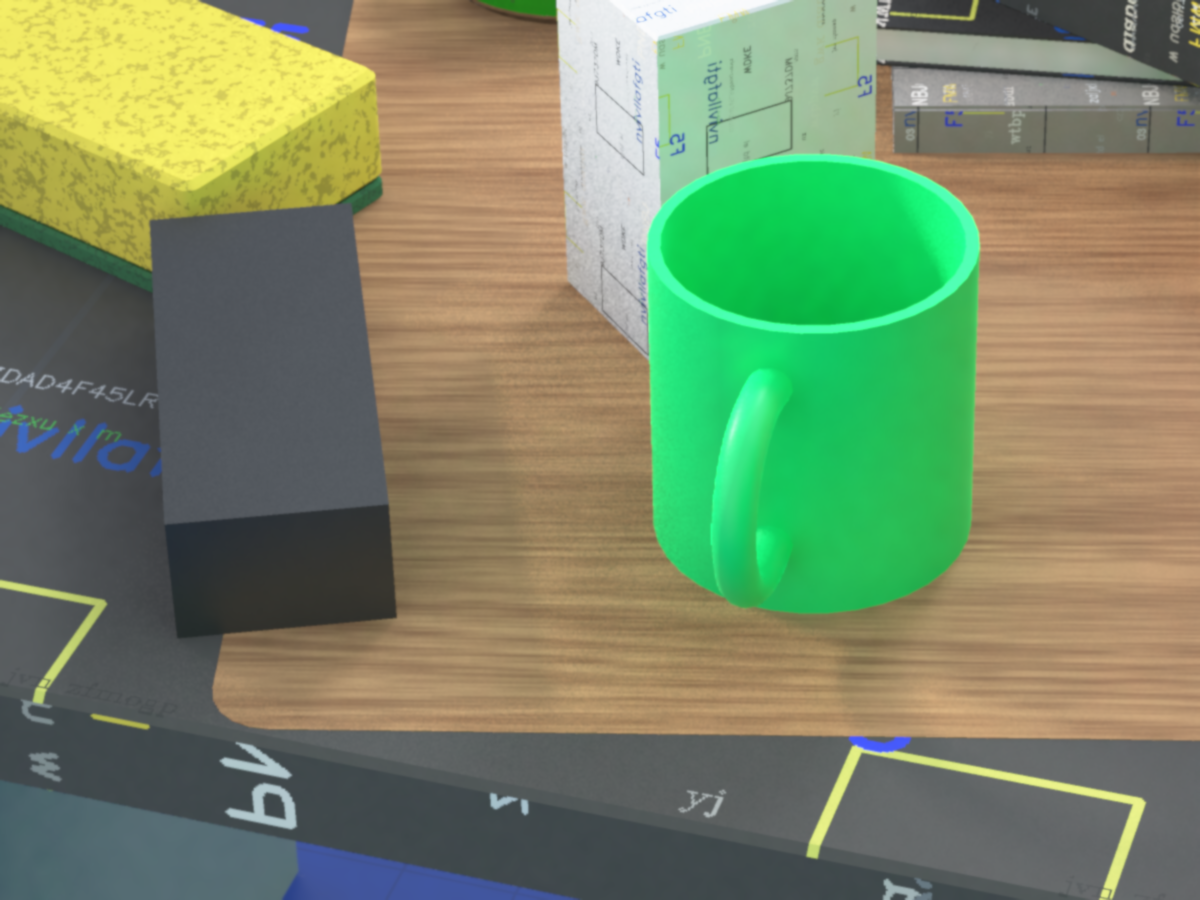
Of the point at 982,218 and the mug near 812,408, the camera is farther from the point at 982,218.
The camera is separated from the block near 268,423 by 37.7 inches.
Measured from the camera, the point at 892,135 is 44.1 inches away.
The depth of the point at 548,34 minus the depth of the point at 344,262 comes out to 6.1 inches.
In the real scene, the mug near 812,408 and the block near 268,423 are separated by 5.2 inches, point to point.
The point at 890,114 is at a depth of 44.4 inches.
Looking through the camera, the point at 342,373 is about 38.4 inches away.
